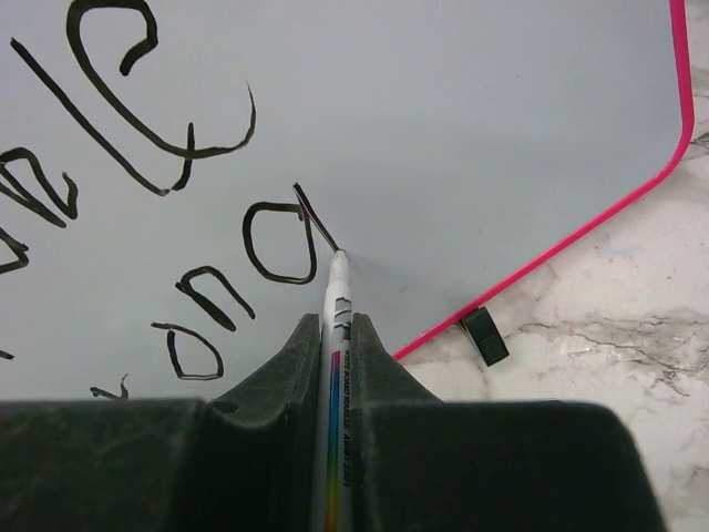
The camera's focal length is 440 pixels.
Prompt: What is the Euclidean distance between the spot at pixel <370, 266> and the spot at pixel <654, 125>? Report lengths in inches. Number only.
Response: 5.7

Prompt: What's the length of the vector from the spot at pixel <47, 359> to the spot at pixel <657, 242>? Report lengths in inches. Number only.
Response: 11.7

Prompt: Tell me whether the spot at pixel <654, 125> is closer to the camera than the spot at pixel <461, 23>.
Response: no

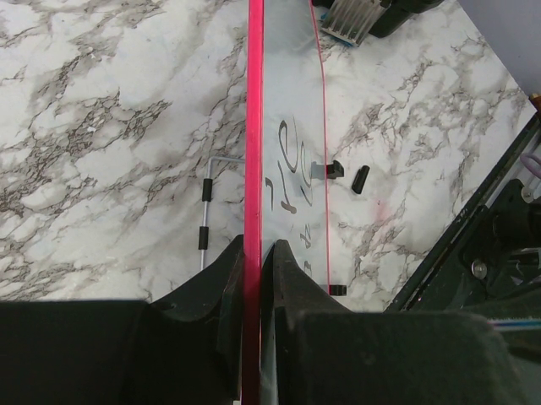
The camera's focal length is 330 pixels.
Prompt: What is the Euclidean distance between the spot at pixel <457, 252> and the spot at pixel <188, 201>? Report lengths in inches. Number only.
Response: 15.8

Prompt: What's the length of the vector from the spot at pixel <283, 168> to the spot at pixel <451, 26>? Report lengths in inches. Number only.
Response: 23.6

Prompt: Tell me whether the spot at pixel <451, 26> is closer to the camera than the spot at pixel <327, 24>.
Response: no

